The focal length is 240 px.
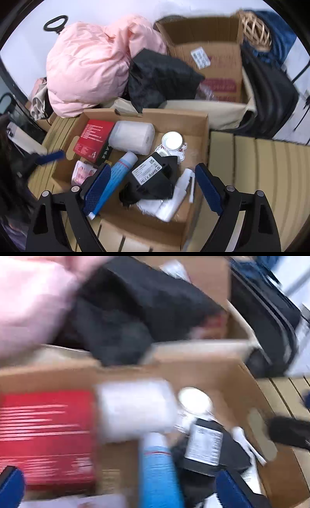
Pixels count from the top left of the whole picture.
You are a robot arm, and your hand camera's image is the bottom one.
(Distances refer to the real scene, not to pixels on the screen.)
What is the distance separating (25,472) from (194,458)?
159mm

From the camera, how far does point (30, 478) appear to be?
17.5 centimetres

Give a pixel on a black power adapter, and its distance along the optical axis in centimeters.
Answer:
(203, 449), 23.3 centimeters

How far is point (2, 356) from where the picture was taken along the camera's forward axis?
23.9 centimetres

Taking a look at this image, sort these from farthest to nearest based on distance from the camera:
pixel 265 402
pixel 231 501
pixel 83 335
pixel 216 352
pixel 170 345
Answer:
1. pixel 216 352
2. pixel 170 345
3. pixel 83 335
4. pixel 265 402
5. pixel 231 501

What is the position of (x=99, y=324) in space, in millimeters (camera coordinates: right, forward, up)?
(-73, 313, 78)

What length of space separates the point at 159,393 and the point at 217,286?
30.5cm

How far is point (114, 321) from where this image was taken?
318 mm

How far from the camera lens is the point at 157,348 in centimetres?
34.3

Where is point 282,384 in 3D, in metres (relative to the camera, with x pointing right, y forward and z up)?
(0.236, 0.399, -0.001)

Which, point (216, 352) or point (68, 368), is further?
point (216, 352)

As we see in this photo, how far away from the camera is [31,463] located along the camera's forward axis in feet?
0.604

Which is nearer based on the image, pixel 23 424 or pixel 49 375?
pixel 23 424

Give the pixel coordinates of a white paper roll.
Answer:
[137, 406]

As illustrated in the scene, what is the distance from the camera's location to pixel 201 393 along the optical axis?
1.015ft

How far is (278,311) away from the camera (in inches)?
16.60

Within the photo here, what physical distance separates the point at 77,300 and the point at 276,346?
33.9 centimetres

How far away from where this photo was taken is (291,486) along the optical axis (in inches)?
8.42

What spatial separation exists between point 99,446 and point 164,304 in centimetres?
18.6

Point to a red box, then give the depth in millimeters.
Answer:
(43, 441), 202 millimeters

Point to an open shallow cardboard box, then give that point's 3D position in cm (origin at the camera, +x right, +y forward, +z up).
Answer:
(242, 375), at (11.4, 30.0, 1.0)
